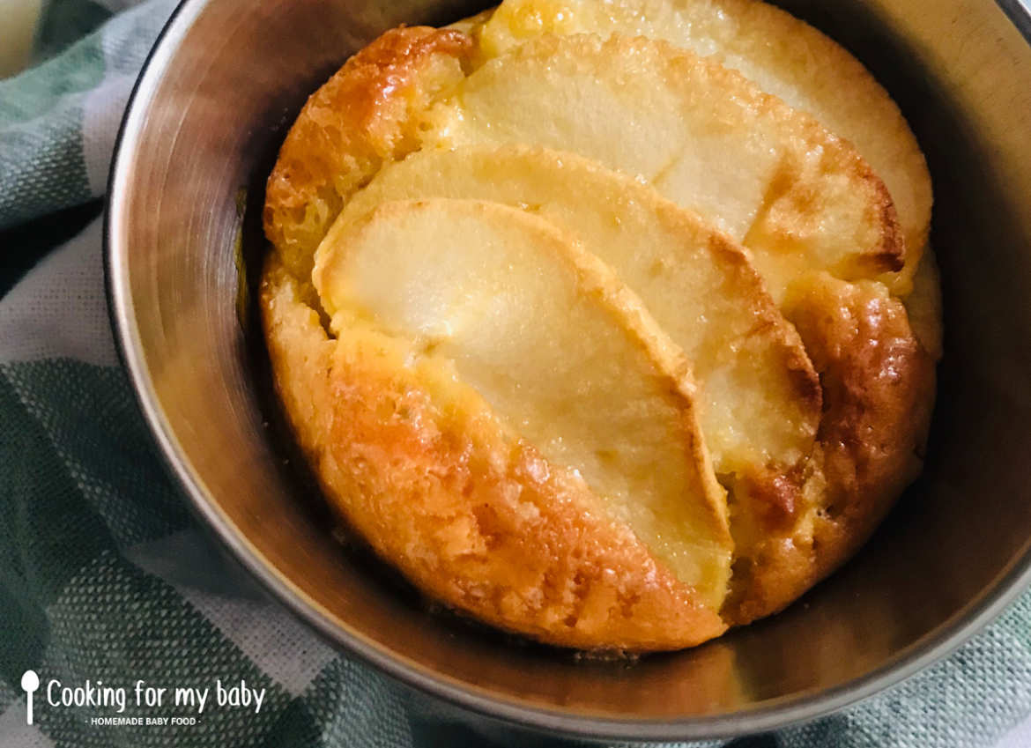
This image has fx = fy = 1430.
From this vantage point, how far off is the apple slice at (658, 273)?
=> 17.8 cm
